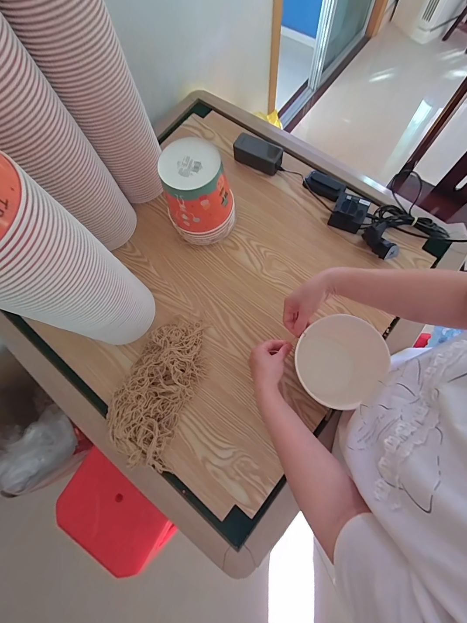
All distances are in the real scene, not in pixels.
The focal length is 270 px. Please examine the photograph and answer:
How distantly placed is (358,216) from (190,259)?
1.392 ft

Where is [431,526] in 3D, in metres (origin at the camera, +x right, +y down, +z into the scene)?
(0.151, 0.164, 0.207)

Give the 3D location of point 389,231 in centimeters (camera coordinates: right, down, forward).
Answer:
(38.9, -20.0, 67.6)

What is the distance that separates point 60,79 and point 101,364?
1.796 feet

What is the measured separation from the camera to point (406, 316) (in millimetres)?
431

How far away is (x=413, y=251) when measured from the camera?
26.28 inches

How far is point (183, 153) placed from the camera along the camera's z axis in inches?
22.22

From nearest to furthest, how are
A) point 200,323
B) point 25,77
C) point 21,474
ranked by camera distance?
point 25,77, point 200,323, point 21,474

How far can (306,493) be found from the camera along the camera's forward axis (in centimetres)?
35.0

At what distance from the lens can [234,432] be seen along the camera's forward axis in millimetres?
583

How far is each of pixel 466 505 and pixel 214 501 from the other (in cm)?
47.5

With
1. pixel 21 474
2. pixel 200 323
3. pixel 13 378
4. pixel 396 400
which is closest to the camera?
pixel 396 400

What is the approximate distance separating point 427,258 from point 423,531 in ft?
2.07

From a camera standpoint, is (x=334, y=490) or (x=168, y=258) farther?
(x=168, y=258)

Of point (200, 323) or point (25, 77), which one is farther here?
point (200, 323)

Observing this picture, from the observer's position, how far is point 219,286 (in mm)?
672

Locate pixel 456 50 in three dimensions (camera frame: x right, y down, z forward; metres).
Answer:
(1.521, -1.779, 1.846)

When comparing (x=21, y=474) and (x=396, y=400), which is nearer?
(x=396, y=400)

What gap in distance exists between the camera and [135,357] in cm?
64.1

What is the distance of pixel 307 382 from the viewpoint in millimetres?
608

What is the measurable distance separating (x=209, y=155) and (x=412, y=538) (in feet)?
2.10

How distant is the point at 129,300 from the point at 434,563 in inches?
20.84

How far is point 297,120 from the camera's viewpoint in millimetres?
1917
